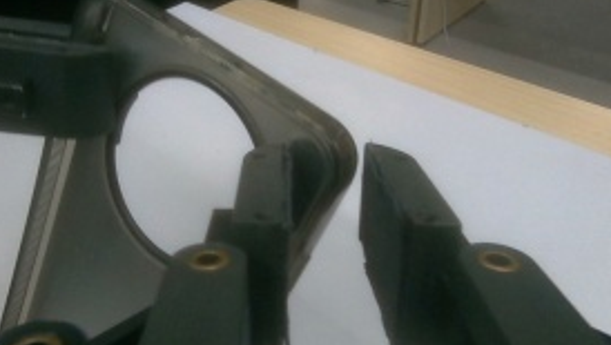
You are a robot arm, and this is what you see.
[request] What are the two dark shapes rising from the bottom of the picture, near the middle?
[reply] They are the fingers of a gripper.
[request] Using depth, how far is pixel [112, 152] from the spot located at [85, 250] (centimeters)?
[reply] Just about 3.4 centimeters.
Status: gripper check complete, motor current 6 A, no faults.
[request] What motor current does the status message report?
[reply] The reported motor current is 6 A.
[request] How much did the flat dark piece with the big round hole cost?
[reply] The photo doesn't show its price, so I can't tell.
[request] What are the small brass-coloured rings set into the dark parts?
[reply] Round metal inserts or fasteners
